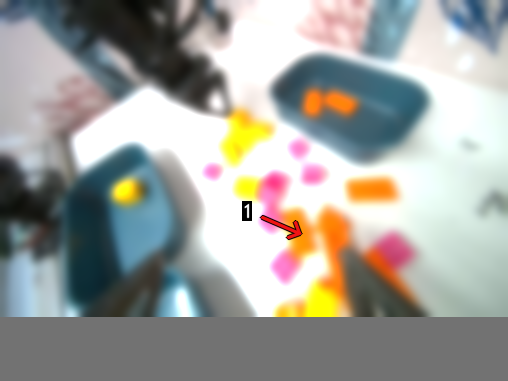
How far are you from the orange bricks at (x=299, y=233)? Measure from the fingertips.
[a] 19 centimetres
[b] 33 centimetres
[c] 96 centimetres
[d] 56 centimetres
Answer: [a] 19 centimetres
